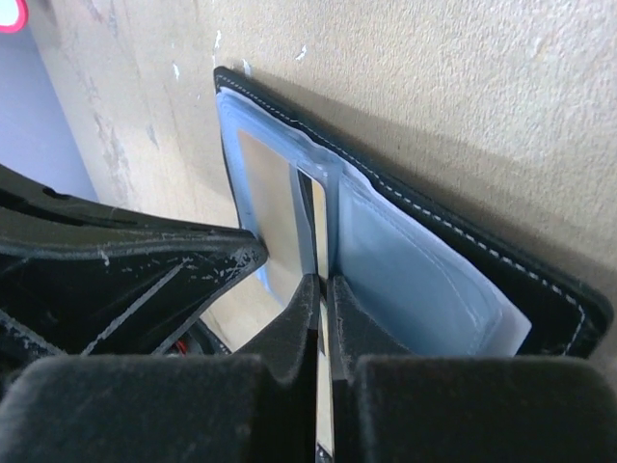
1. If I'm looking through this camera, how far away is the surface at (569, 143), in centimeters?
8.0
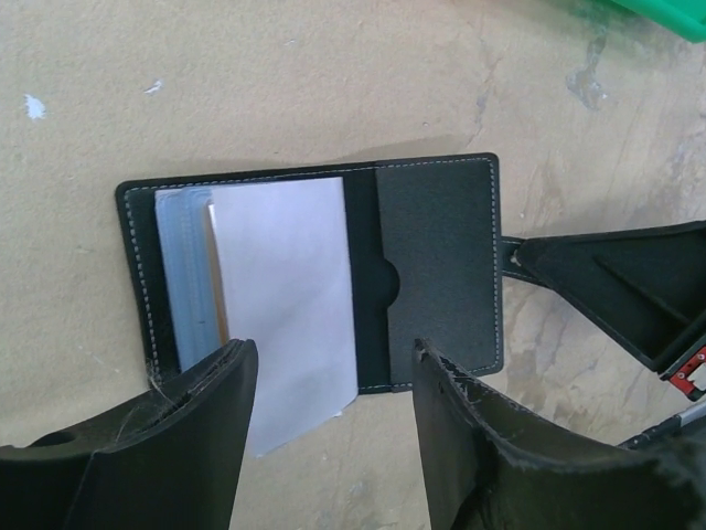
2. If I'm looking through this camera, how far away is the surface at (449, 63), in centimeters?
22.3
